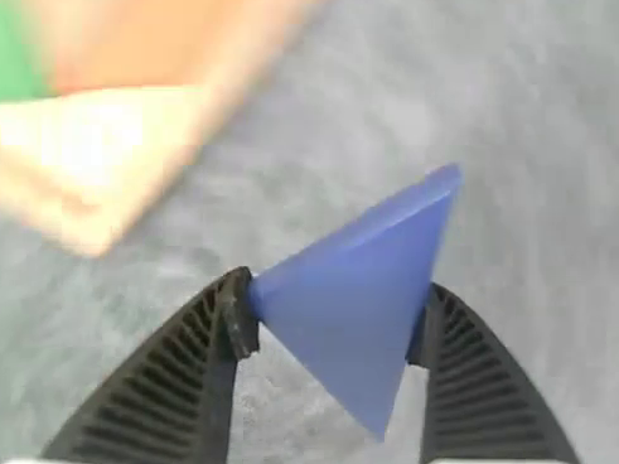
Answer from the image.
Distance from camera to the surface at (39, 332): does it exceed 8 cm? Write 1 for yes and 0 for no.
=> 1
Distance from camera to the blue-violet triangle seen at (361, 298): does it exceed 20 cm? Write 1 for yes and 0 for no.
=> 0
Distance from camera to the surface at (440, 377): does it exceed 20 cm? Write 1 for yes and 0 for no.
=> 0
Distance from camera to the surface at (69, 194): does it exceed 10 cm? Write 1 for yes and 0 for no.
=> 1
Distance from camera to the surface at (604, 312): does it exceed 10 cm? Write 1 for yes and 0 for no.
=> 1
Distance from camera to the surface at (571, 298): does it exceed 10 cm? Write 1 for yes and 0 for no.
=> 1
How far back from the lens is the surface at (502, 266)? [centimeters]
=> 20.5 cm
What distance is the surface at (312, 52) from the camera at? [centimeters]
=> 16.6 cm
